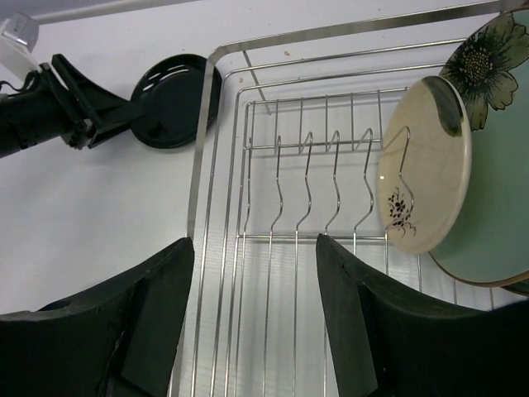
<question>Which of the dish rack at (285,165) and the cream plate at (419,207) is the closer one to the gripper's fingertips?
[1] the cream plate
[2] the dish rack</question>
<answer>1</answer>
<question>Would the pale teal plate at (483,251) remain out of reach after the fingertips travel 9 cm straight toward it?
[1] No
[2] Yes</question>
<answer>2</answer>
